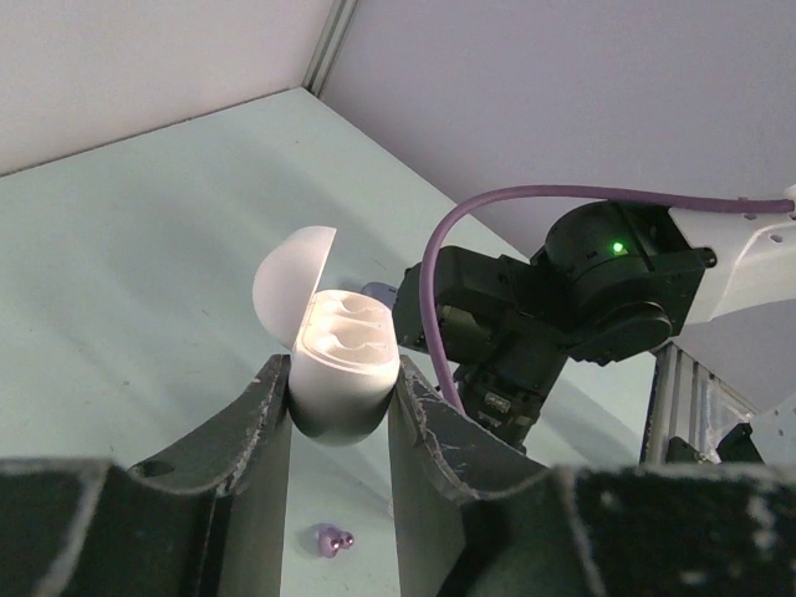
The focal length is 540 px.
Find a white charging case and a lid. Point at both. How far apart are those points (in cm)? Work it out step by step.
White charging case: pixel (333, 326), depth ≈ 12.2 cm
Lid: pixel (294, 264), depth ≈ 12.0 cm
Difference in the image plane ≈ 1.7 cm
Depth difference = 12.2 − 12.0 = 0.2 cm
Distance = √(difference in the image plane² + depth difference²) = √(1.7² + 0.2²) = 1.7 cm
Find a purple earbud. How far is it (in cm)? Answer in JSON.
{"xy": [333, 537], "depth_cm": 41.5}
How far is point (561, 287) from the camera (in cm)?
32.9
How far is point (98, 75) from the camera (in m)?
0.547
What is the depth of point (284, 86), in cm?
87.5
